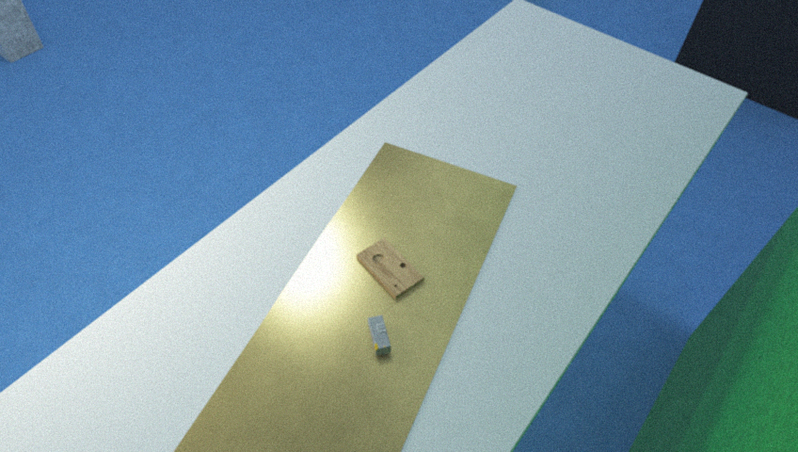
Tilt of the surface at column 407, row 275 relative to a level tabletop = 0 degrees
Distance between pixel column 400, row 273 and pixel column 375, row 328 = 10.8 cm
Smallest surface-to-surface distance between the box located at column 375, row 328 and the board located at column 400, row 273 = 4.2 cm
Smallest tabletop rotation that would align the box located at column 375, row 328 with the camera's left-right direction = 76 degrees
